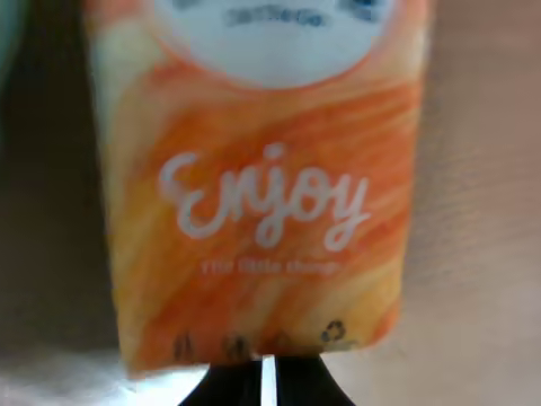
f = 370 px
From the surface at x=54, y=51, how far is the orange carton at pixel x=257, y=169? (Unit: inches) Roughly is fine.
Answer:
2 in.
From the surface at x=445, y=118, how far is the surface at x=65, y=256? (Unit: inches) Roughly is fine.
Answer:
4 in.
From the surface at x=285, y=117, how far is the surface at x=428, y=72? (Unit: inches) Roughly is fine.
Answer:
2 in.
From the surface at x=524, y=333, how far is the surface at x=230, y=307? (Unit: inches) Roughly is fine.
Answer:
5 in.
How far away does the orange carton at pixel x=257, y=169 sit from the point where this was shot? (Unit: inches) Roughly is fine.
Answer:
2 in.
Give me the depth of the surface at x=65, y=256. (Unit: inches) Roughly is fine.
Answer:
3 in.
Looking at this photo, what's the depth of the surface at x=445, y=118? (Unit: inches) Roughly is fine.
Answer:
4 in.
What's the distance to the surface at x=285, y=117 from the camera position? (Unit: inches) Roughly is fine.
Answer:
2 in.
